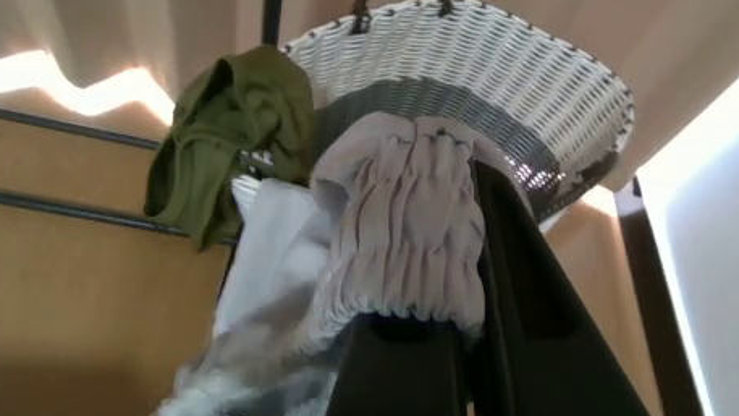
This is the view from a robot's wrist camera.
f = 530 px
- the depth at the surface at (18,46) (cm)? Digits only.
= 95.6
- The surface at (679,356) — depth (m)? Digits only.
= 0.921
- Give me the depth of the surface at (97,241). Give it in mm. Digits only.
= 882
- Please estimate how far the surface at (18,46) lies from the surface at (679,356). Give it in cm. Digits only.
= 130.4
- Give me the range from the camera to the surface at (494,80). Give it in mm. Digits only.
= 782
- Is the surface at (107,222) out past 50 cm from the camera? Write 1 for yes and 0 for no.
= 1
